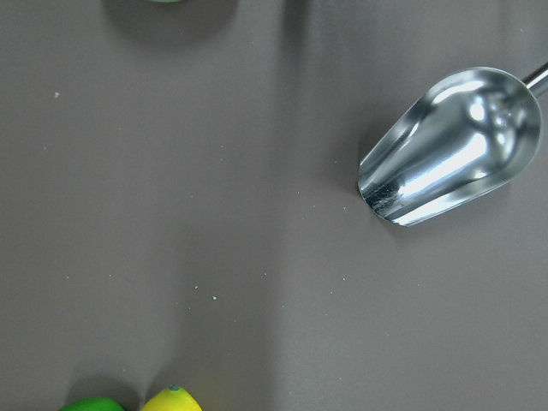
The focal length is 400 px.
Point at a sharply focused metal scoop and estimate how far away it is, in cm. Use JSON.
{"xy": [468, 134], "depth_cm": 32.6}
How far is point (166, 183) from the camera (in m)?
0.372
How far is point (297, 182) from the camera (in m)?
0.362
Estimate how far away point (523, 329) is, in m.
0.341
